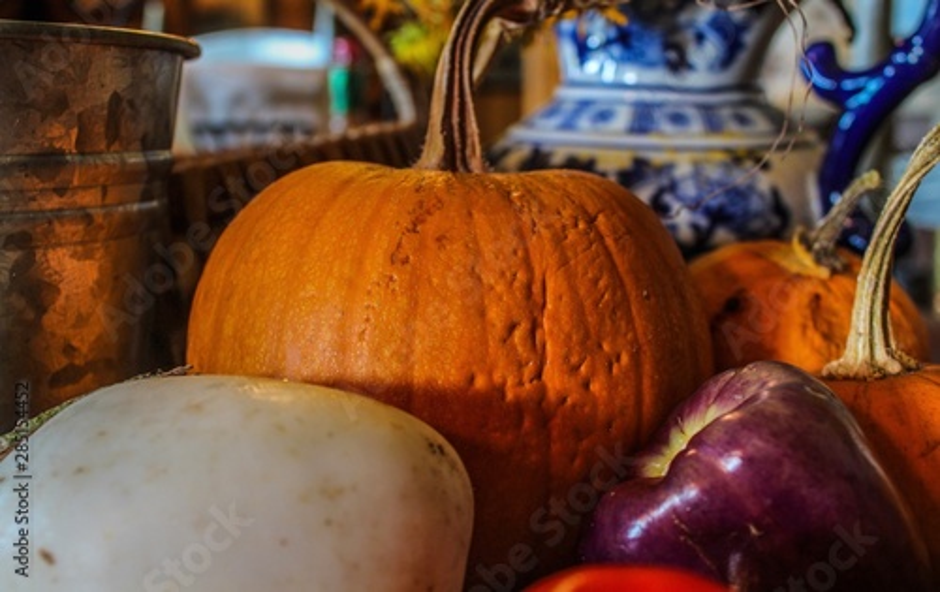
The pumpkin stem at (835, 224), length end to end?
1) 5 centimetres 2) 3 centimetres 3) 7 centimetres 4) 2 centimetres
1
Checking: how far is the pumpkin stem at (835, 224) from the small orange pumpkin at (792, 296)?
1) 17 centimetres 2) 4 centimetres 3) 8 centimetres 4) 2 centimetres
2
